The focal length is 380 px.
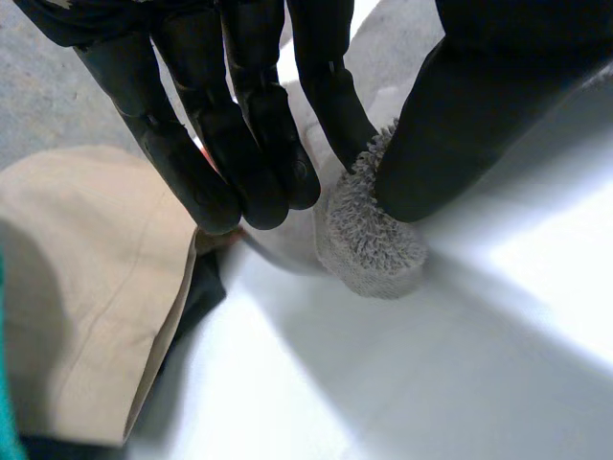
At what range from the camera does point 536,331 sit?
14.4 cm

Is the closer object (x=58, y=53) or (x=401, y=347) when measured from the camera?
(x=401, y=347)

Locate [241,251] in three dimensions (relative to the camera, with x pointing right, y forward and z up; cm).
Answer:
(-4.7, 26.9, -1.3)

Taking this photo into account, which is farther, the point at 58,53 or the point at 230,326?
the point at 58,53

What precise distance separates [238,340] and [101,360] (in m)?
0.072

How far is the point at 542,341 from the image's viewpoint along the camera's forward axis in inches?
5.60

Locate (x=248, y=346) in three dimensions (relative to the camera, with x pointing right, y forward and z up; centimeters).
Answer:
(-3.4, 21.6, -6.5)

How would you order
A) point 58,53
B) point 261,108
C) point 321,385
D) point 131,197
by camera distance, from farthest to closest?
point 58,53
point 131,197
point 321,385
point 261,108

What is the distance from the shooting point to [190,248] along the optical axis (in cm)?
22.7

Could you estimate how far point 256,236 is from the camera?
26.1 cm

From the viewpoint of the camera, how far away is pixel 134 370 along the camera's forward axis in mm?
191

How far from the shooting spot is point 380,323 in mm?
177

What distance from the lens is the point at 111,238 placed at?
0.228 meters

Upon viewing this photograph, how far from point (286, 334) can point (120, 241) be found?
11.7cm

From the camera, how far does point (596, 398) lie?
127mm

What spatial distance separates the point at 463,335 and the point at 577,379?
0.131 feet

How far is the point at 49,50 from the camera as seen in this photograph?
19.02 inches

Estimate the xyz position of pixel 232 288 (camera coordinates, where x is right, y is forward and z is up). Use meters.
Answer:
(-0.050, 0.250, -0.037)

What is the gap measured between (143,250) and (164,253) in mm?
13

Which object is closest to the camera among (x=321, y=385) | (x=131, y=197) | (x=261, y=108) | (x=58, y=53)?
(x=261, y=108)

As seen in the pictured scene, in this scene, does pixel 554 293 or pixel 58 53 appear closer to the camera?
pixel 554 293

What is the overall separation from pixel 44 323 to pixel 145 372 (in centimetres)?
5.4

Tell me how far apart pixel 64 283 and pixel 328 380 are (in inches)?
5.96
